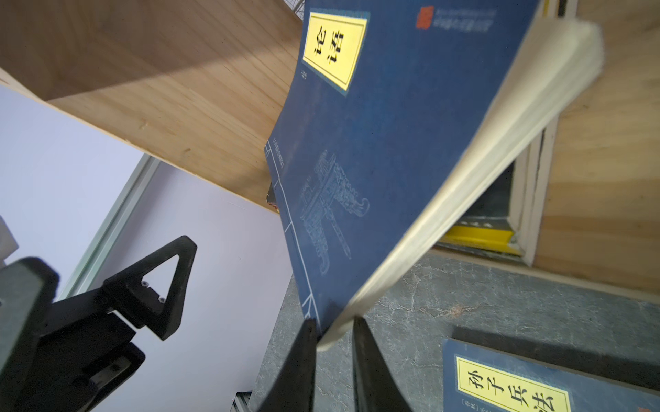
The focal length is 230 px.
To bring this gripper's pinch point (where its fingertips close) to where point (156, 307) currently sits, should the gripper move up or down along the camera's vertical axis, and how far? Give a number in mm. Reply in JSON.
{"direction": "down", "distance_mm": 35}

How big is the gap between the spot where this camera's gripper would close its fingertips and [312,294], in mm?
19

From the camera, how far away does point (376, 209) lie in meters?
0.088

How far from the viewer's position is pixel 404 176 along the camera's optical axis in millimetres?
79

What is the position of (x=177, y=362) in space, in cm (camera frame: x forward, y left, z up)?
(49.2, 33.3, -32.7)

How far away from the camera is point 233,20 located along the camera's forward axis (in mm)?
222

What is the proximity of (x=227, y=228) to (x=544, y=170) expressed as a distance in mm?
583

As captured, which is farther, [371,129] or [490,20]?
[371,129]

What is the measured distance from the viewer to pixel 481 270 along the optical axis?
0.297 metres

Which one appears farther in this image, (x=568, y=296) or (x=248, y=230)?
(x=248, y=230)

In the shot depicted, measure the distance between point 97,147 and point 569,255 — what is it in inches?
25.09

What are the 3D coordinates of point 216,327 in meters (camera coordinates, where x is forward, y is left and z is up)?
(0.539, 0.273, -0.282)

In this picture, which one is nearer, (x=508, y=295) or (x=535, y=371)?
(x=535, y=371)

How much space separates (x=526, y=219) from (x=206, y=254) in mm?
586

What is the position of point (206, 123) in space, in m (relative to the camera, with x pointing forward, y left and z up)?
(0.207, 0.114, 0.063)

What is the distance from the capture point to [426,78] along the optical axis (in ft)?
0.251

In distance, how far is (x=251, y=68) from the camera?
0.232 m

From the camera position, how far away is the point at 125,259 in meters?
0.449

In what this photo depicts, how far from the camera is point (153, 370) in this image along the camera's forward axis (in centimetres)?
47.0

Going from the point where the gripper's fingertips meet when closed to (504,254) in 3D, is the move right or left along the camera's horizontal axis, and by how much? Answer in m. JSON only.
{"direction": "right", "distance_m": 0.071}

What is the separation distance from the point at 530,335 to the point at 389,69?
0.983 ft

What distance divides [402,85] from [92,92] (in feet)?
0.699

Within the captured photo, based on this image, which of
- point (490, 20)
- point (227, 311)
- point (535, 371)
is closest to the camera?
point (490, 20)

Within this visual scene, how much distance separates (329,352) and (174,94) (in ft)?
1.421

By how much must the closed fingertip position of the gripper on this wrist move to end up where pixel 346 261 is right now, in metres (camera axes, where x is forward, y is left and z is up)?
(0.001, -0.007, 0.026)

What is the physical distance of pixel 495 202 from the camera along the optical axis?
7.9 cm

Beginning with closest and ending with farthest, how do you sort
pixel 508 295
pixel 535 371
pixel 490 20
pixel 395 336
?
pixel 490 20, pixel 535 371, pixel 508 295, pixel 395 336
